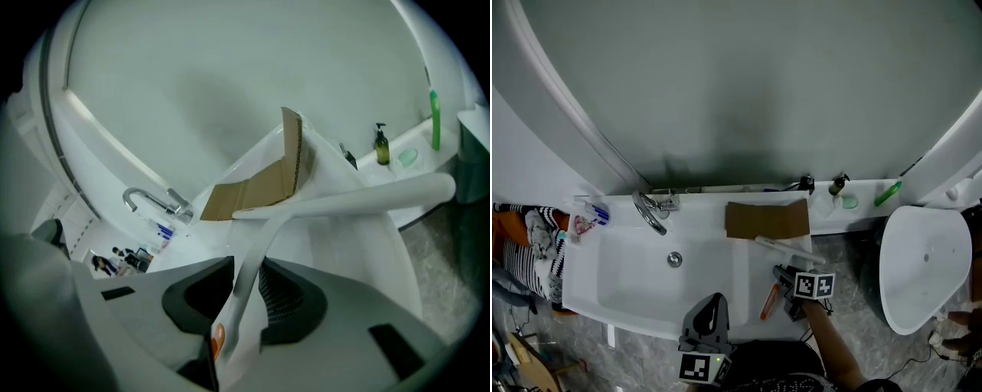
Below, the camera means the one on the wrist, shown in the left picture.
Tell me if the spot at <195, 120> is beyond 9 inches from the camera. True or false?

true

depth from camera for the spot at <201, 198>
Tell me briefly.

14.8 inches or so.

Which one's nearer, the spot at <176, 175> or the spot at <228, 92>? Tell me briefly.

It's the spot at <228, 92>.

